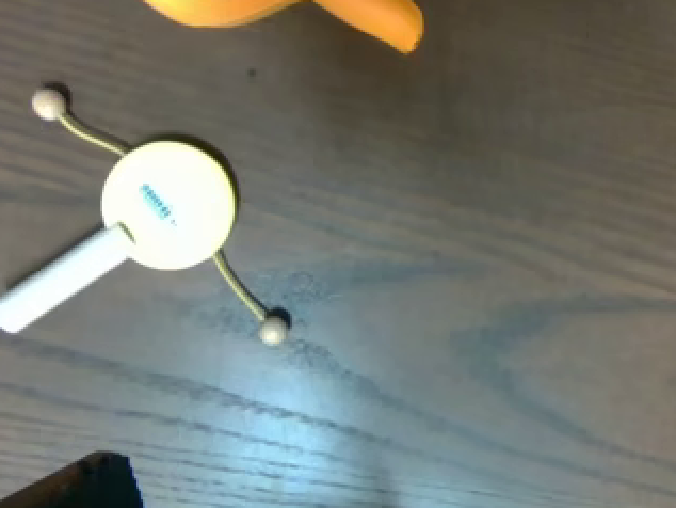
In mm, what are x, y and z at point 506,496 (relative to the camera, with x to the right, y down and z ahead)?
(75, 108, 301)

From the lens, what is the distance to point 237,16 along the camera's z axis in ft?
0.802

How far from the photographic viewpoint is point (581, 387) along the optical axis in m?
0.294

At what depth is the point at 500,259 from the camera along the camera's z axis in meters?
0.290

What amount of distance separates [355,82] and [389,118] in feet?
0.066

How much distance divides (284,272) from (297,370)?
1.65 inches

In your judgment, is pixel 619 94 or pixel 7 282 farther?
pixel 7 282

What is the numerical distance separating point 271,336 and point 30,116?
12.7 centimetres

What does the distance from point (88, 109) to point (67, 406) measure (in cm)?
12.1

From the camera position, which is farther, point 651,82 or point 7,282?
point 7,282

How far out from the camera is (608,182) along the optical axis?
0.931ft

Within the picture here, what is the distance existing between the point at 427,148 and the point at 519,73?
0.050 meters

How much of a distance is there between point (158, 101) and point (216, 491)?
0.537 ft

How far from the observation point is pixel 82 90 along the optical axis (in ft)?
0.954

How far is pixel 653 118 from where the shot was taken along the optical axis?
0.918 ft

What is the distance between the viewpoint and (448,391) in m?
0.297

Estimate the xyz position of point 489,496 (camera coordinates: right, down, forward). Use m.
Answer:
(0.067, 0.108, 0.302)

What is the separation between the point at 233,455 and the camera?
0.305 meters

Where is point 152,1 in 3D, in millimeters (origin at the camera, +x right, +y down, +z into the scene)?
(-61, -85, 244)

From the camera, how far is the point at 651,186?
0.928ft
